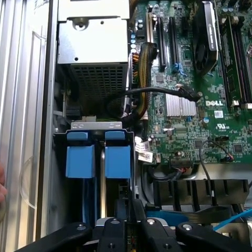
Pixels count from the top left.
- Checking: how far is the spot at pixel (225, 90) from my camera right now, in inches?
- 13.3 in
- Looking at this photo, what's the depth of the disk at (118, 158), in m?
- 0.173 m
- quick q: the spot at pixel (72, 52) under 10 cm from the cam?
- no
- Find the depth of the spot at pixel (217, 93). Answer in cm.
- 33.8 cm
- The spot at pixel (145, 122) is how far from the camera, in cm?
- 27.2 cm
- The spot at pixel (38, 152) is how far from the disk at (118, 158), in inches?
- 8.3 in
